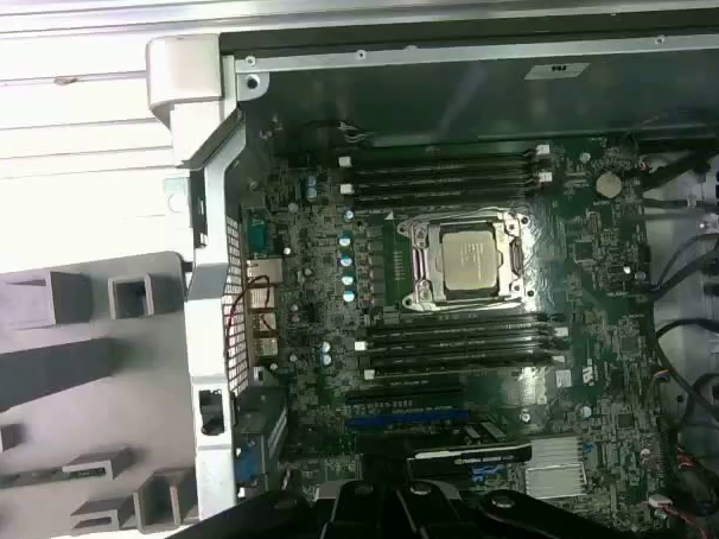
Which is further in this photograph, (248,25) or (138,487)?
(248,25)

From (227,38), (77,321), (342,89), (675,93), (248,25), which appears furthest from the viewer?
(248,25)

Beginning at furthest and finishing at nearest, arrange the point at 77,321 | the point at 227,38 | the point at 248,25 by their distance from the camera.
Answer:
the point at 248,25 → the point at 77,321 → the point at 227,38

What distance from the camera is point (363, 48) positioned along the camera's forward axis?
21.3 cm

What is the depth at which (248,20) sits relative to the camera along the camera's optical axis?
0.383 m

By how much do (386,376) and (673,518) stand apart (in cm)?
24.5

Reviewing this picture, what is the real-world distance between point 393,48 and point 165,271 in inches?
9.74

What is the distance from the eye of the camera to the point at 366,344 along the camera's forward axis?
0.338 m

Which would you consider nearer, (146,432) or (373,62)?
(373,62)

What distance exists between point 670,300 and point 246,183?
1.089 ft

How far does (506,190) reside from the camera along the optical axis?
0.363 m

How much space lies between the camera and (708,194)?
1.229 feet

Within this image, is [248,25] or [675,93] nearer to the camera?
[675,93]

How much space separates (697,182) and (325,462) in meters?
0.364

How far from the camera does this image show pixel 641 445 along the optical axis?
1.174 ft

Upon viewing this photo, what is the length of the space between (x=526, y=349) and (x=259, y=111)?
25.4 cm

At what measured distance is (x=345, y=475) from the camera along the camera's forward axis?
0.342 metres

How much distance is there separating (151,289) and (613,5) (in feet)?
1.383

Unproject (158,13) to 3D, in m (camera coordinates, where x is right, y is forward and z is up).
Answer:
(-0.164, 0.381, 0.209)

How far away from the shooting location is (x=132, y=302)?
1.129 feet

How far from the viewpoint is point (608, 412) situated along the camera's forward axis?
35.9 centimetres

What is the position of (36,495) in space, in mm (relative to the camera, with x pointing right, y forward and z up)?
(-248, 350, -174)

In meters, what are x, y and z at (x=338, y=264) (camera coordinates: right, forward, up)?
(-0.016, 0.357, 0.004)
